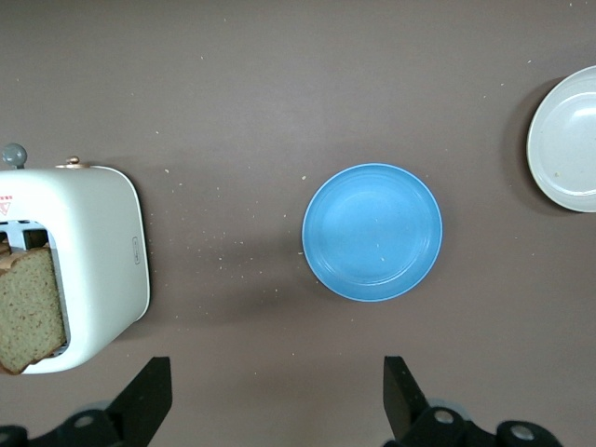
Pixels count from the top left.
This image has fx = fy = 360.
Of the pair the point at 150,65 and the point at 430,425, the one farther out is the point at 150,65.
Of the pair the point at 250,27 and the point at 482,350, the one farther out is the point at 482,350.
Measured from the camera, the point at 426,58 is 49.3 cm away.
